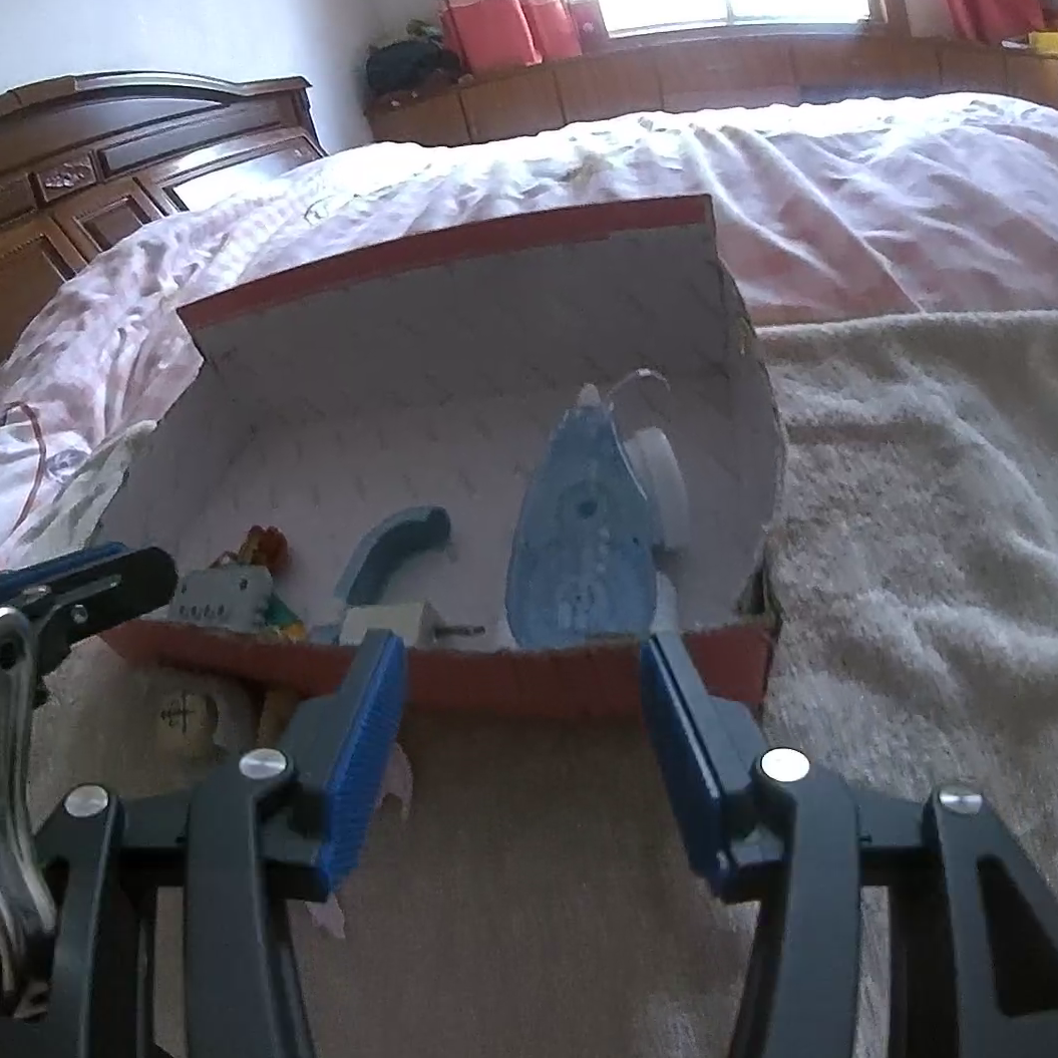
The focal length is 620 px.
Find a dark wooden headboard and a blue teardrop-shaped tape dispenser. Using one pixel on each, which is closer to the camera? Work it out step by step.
Dark wooden headboard: at (41, 203), depth ≈ 87.4 cm
Blue teardrop-shaped tape dispenser: at (584, 545), depth ≈ 16.5 cm
Comparison: 16.5 < 87.4
Closer: blue teardrop-shaped tape dispenser
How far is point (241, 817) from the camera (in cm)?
6.4
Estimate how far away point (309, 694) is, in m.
0.196
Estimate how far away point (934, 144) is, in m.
0.383
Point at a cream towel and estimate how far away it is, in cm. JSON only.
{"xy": [994, 525], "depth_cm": 16.8}
